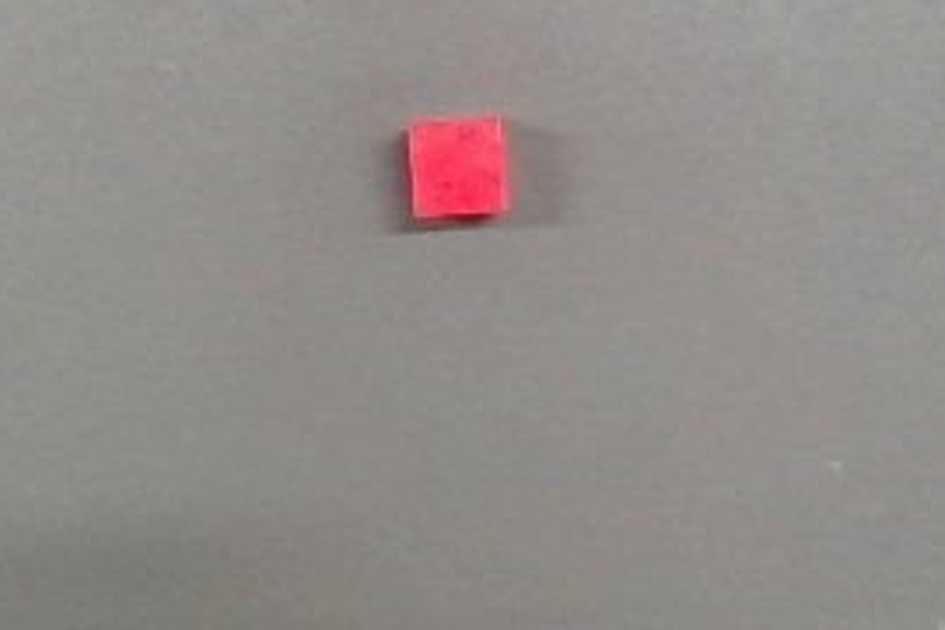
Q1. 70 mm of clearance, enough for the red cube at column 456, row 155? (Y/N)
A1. Y.

